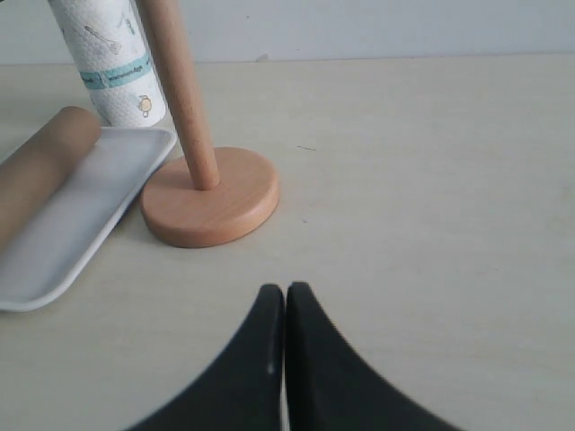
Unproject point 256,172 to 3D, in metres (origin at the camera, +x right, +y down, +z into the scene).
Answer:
(-0.028, -0.023, 0.420)

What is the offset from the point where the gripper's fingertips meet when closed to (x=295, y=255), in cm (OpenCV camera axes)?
(0.8, 1.5, 23.9)

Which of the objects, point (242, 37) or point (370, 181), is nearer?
point (370, 181)

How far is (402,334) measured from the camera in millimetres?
292

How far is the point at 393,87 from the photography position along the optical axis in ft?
1.884

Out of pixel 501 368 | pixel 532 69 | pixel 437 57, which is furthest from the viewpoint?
pixel 437 57

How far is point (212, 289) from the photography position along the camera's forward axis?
13.41 inches

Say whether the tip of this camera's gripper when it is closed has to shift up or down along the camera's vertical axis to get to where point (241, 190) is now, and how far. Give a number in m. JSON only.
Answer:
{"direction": "up", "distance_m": 0.038}

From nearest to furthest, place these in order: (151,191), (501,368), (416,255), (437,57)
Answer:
(501,368) < (416,255) < (151,191) < (437,57)

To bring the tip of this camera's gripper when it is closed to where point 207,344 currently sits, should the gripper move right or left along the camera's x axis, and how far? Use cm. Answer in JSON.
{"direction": "left", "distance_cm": 5.3}

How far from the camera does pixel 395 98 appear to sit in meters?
0.550

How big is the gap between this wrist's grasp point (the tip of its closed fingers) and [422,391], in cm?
18.2

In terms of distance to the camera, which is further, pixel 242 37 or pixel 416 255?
pixel 242 37

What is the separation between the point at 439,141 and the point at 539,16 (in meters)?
0.254

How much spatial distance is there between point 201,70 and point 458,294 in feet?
1.741

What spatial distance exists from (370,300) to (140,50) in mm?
388

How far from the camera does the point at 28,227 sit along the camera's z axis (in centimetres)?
42.2

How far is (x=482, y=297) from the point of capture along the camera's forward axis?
308mm

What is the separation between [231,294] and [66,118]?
30.0 cm

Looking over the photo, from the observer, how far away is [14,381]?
0.297 metres

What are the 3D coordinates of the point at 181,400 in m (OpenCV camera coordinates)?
(-0.015, 0.030, 0.066)

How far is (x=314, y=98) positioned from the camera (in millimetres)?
576

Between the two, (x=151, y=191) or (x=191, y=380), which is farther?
(x=151, y=191)

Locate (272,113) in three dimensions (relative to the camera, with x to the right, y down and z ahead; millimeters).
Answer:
(-17, -105, 556)

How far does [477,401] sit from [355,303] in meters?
0.095

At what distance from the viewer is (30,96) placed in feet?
2.226

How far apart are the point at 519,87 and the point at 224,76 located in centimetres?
39.8
